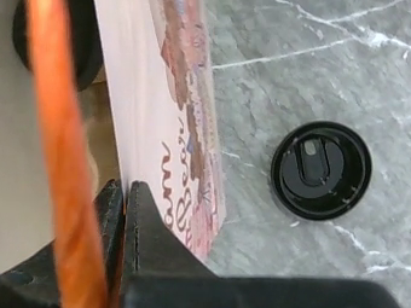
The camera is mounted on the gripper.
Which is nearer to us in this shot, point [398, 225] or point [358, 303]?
point [358, 303]
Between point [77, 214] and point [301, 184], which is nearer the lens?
point [77, 214]
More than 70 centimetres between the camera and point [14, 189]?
nope
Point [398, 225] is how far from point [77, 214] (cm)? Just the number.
46.0
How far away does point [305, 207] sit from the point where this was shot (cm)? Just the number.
44.8
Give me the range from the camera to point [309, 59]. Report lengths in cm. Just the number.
44.6
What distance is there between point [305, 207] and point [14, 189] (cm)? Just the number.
26.2
